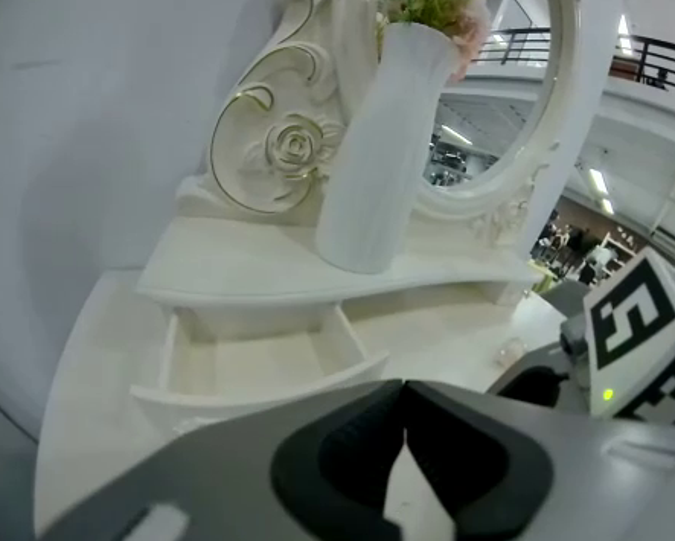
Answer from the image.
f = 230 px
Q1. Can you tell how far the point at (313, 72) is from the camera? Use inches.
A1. 7.7 in

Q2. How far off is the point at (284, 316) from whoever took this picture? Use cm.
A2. 23.0 cm

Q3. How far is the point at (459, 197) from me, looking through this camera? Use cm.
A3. 35.0 cm

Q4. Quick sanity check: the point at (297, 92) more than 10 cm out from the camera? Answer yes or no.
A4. yes

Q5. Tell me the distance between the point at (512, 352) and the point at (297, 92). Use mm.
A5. 473 mm

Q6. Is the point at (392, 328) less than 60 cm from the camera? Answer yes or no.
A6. yes

